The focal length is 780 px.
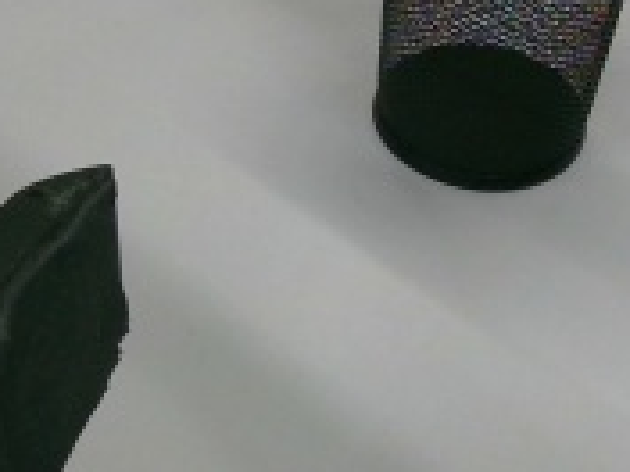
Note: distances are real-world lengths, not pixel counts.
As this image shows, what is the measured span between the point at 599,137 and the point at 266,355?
0.16 m

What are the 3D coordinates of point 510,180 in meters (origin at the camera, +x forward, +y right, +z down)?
(0.276, 0.070, -0.020)

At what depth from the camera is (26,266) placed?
0.241 feet

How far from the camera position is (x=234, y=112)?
30.6 centimetres

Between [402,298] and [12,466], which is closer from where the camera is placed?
[12,466]

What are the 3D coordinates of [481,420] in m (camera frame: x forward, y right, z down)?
(0.220, 0.046, 0.051)

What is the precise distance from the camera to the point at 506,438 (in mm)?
217

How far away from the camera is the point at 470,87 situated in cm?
24.9

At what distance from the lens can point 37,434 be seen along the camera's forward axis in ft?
0.25

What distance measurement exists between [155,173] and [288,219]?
54 mm

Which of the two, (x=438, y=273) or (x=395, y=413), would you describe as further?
(x=438, y=273)

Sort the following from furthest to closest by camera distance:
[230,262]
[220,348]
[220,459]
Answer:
[230,262] → [220,348] → [220,459]

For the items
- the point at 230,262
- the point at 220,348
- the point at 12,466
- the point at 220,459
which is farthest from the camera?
the point at 230,262

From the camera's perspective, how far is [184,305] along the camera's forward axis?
246 millimetres

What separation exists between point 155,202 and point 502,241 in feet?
0.40

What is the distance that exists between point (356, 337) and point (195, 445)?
56 millimetres

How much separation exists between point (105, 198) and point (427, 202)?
0.20 metres

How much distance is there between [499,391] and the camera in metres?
0.23

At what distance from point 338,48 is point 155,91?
3.17 inches

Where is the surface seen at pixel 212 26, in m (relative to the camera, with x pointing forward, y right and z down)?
(0.345, -0.046, -0.094)

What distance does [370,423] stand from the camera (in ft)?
0.72

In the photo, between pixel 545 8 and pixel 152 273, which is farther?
pixel 152 273

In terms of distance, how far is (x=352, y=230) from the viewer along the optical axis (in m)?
0.27
